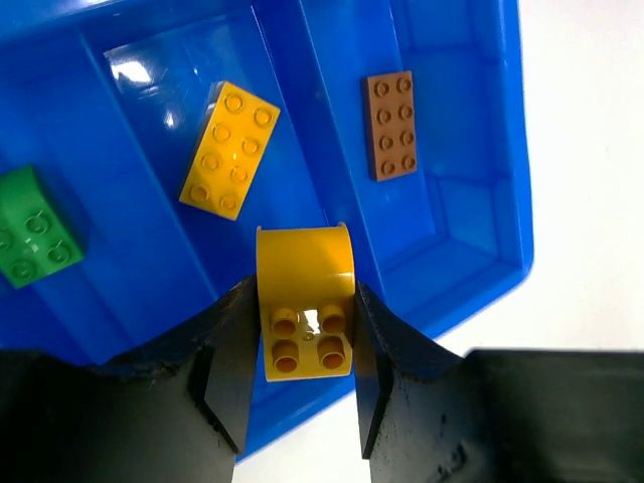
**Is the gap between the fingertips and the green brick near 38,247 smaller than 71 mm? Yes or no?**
no

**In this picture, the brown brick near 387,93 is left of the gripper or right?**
right

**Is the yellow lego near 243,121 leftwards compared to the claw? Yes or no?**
yes

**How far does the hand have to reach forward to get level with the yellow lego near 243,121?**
90 mm

